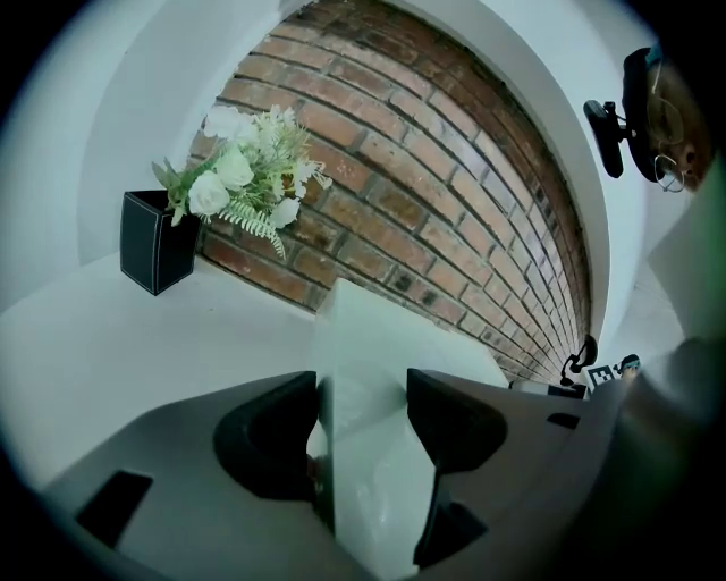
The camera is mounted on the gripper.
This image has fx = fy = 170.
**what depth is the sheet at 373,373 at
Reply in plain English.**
Roughly 9.8cm from the viewpoint.

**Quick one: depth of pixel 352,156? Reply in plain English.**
Somewhere near 25.0cm.

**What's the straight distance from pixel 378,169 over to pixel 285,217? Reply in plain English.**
That's roughly 17.8cm.

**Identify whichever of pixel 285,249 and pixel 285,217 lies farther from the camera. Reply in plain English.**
Pixel 285,249 is further away.

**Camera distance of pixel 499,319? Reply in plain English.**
45.6cm or so.

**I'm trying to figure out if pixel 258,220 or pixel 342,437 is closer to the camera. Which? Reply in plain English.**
pixel 342,437

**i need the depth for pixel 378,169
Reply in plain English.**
It's about 26.5cm away.

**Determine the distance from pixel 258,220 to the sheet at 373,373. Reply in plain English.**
That's roughly 17.2cm.

